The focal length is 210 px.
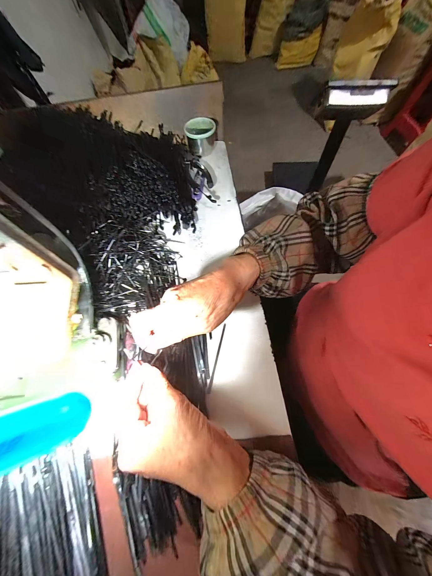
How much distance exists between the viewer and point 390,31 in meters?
1.46

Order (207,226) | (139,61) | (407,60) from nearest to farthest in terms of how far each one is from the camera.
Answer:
(207,226)
(139,61)
(407,60)

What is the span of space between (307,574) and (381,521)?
474mm

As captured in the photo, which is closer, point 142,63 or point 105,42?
point 142,63

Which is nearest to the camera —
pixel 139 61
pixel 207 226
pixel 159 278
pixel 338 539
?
pixel 338 539

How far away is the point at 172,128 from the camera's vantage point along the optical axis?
0.51 m

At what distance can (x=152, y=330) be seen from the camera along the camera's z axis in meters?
0.22

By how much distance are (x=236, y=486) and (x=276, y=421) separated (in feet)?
0.43

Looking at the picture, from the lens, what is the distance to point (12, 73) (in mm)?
553

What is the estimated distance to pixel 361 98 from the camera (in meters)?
0.74

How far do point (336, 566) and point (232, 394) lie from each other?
0.530 feet

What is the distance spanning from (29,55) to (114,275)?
0.70 metres

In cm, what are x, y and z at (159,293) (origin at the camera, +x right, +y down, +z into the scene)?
(-9.5, 0.9, 35.3)

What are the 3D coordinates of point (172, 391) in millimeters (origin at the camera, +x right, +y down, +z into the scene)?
(-42, 98, 199)

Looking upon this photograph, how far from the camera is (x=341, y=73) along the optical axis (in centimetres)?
148.7

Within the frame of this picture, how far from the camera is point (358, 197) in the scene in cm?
25.7

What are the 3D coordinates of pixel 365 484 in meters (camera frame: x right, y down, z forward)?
(0.226, 0.297, 0.319)

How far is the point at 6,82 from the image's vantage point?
54.7 cm

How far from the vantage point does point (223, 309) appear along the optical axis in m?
0.22

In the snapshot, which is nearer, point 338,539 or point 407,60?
point 338,539

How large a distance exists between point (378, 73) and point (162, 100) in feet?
7.83

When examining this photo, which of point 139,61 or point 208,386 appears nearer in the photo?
point 208,386
